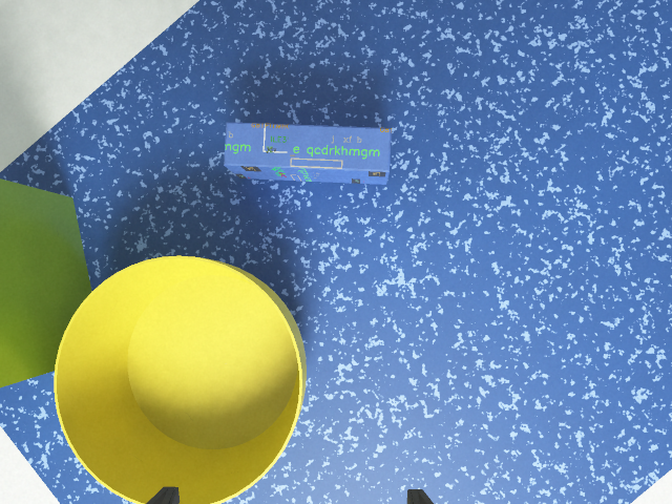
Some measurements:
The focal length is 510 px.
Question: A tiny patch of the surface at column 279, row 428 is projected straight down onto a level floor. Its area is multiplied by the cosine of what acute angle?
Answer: approx. 76 degrees

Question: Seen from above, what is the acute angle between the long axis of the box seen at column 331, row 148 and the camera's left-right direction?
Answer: approx. 3 degrees

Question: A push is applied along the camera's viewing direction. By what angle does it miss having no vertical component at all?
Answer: approx. 86 degrees

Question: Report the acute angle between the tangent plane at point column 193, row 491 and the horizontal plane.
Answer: approx. 88 degrees

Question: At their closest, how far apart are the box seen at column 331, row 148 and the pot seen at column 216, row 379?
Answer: approx. 0.044 m

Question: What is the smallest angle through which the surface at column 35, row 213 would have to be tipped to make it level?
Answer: approx. 90 degrees

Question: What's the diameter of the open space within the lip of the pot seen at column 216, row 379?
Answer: approx. 0.102 m

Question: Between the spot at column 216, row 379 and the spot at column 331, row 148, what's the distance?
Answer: approx. 0.129 m

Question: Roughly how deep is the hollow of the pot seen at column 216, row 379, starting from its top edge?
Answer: approx. 0.049 m

